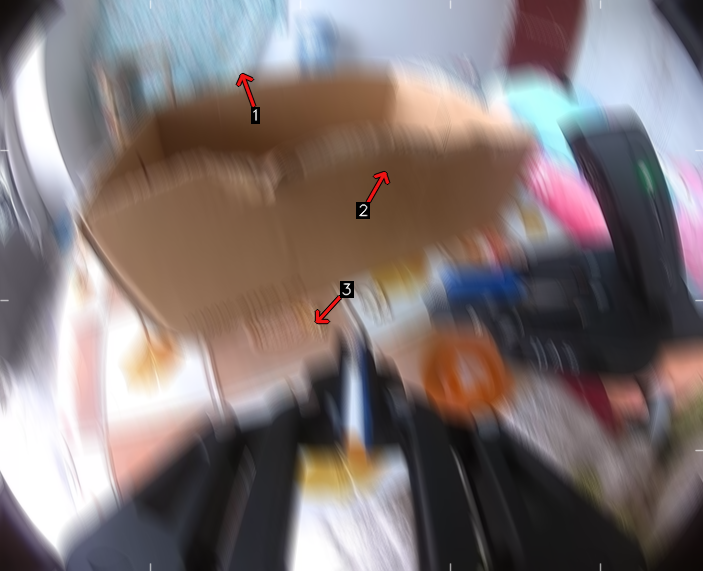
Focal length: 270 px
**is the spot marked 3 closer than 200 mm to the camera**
Yes

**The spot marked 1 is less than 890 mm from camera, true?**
No

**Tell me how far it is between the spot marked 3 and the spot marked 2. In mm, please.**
99 mm

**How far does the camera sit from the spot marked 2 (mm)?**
120 mm

